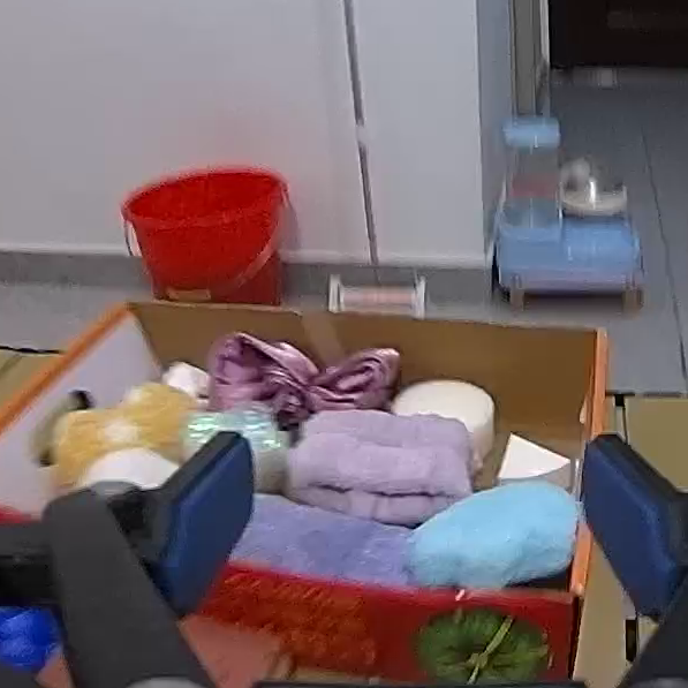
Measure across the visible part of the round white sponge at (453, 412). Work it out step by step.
True size ~ 6.2 cm
Edge pixels: (417, 384), (496, 445)
Size in the image = sqrt((496 - 417)**2 + (445 - 384)**2) = 100 px
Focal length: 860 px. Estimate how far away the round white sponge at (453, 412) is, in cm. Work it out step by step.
Depth = focal length * true size / size in the image = 860 * 6.2 / 100 = 53.3 cm
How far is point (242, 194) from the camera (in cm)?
177.0
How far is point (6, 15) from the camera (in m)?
1.75
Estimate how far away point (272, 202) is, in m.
1.60
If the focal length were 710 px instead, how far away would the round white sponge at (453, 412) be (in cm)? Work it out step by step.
Depth = focal length * true size / size in the image = 710 * 6.2 / 100 = 44.0 cm
